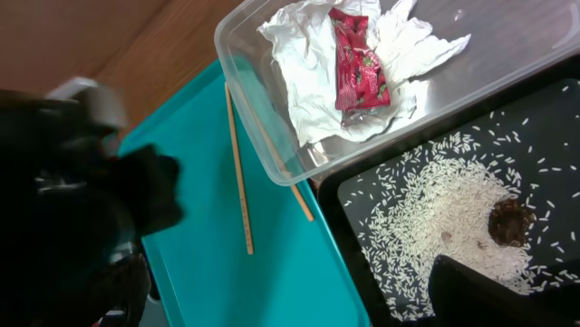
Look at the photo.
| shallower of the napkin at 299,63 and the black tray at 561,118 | The black tray. |
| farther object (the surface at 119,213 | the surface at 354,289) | The surface at 354,289. |
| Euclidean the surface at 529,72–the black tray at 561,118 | 5.0 cm. |
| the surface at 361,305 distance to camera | 32.3 cm. |
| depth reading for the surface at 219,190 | 42.4 cm. |
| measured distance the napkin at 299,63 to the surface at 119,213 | 25.1 cm. |
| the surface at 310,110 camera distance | 34.8 cm. |
